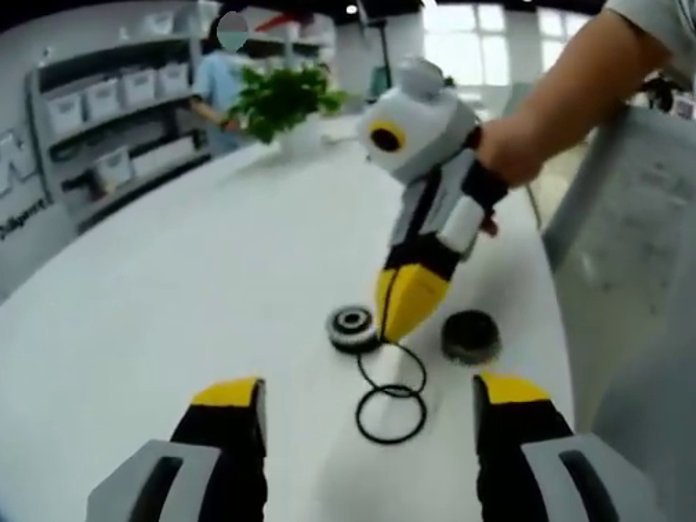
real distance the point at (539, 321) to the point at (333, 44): 504.9 centimetres
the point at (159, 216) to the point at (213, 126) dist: 168.7 centimetres
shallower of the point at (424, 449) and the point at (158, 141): the point at (424, 449)
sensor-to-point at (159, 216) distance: 63.3 centimetres
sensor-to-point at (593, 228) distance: 23.8 centimetres
